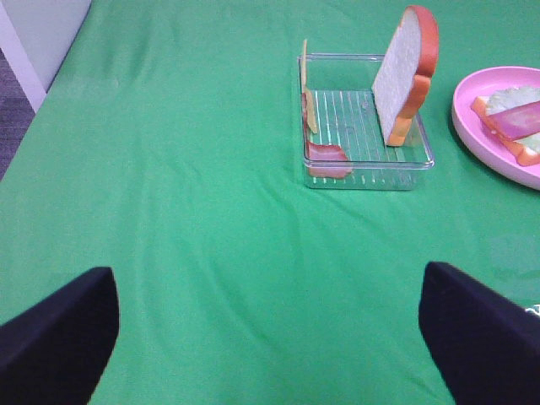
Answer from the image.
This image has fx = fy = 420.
Query: Does the bread slice at <402, 83> appear on the left or right relative to the tool tip?
Result: right
Query: Would you say the green cloth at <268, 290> is less than 10 centimetres from the gripper's fingertips? True or false?
Result: false
Query: find the forward offset of the bread slice at <402, 83> from the fingertips along the gripper's axis
Answer in cm.
Result: 36.8
